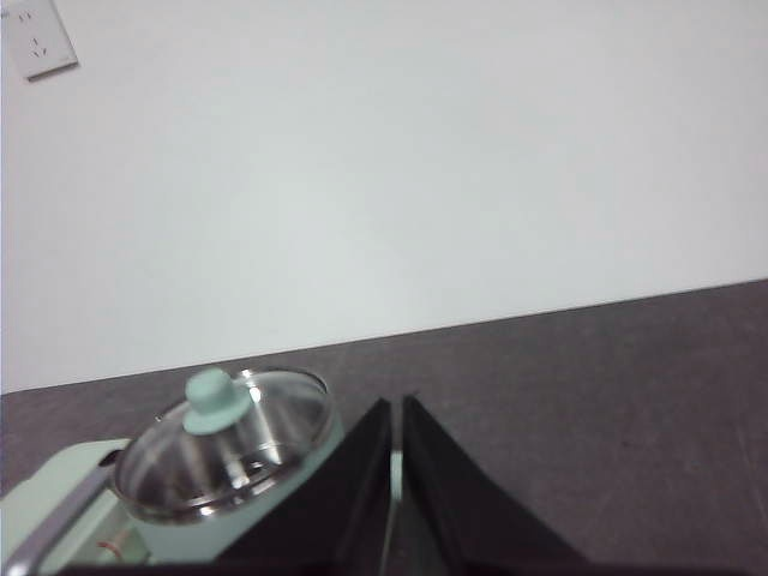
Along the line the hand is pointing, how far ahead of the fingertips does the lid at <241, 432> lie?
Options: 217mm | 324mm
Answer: 217mm
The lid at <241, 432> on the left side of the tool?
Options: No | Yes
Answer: Yes
